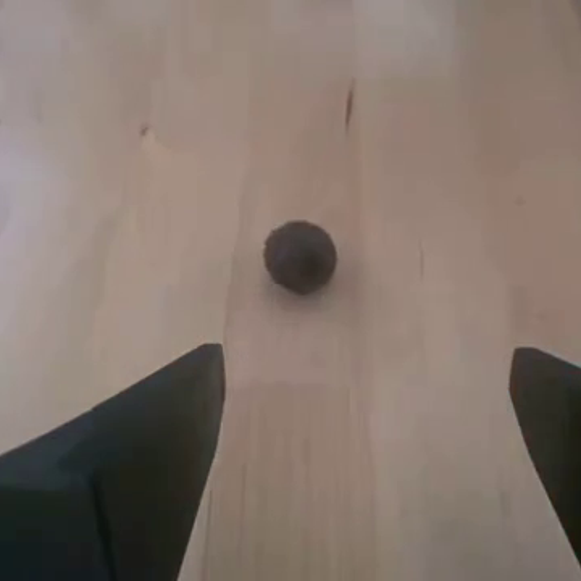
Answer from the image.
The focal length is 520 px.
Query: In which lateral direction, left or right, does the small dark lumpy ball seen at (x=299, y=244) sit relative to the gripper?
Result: In the photo, the small dark lumpy ball seen at (x=299, y=244) is found to the left of the gripper.
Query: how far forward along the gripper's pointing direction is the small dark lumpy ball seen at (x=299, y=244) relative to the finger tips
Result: Depth-wise, along the approach, the small dark lumpy ball seen at (x=299, y=244) lies in front of the fingers by 6.6 centimetres.
